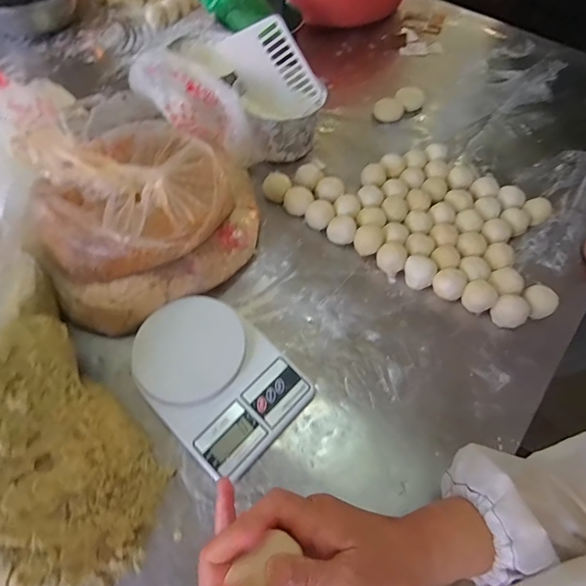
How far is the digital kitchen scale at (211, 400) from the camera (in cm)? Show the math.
Endpoints: (148, 317), (270, 445)
Real size ~ 21.8 cm
Size in the image = sqrt((270 - 148)**2 + (445 - 317)**2) = 177 px
Focal length ~ 380 px
Depth = focal length * real size / size in the image = 380 * 21.8 / 177 = 46.8 cm
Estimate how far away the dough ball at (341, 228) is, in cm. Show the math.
Endpoints: (342, 214), (342, 245)
Real size ~ 4.8 cm
Size in the image = 245 - 214 = 31 px
Depth = focal length * real size / size in the image = 380 * 4.8 / 31 = 58.8 cm
